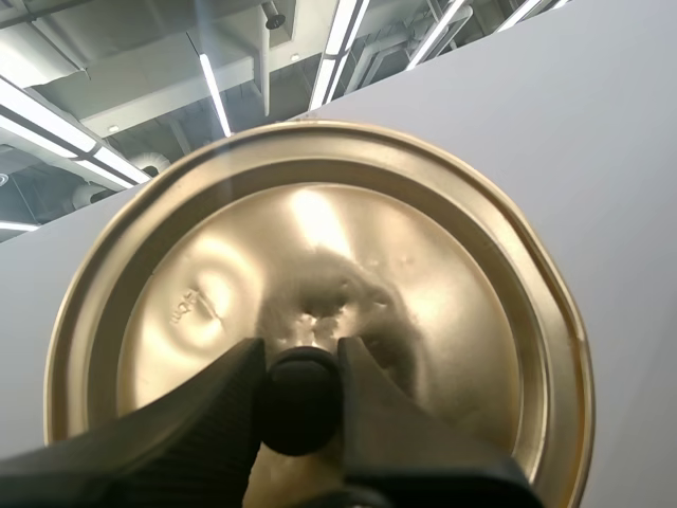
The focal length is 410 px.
Prompt: Please identify which of the point at (x=438, y=95) and the point at (x=313, y=395) is nearest the camera.
Response: the point at (x=313, y=395)

Prompt: is the camera less than 300 mm away from the point at (x=660, y=251)
True or false?
Response: false

Prompt: Which is at a greater distance from the camera, the point at (x=589, y=106) or the point at (x=25, y=325)?
Response: the point at (x=589, y=106)

Prompt: Kindly provide the distance between the point at (x=438, y=95) and the point at (x=0, y=387). No need to be exact.
Response: approximately 473 mm

Prompt: Can you measure the point at (x=493, y=104) to the point at (x=313, y=395)? No need to be exact.
Response: approximately 404 mm

Prompt: At what distance from the camera does the point at (x=493, y=104) appear? No need to be exact.
Response: approximately 430 mm

Prompt: what is distance of the point at (x=0, y=387) to the camera
No need to be exact.
Response: approximately 330 mm

Prompt: How far is the point at (x=660, y=251) away from the point at (x=589, y=106)? No need to be exact.
Response: approximately 174 mm

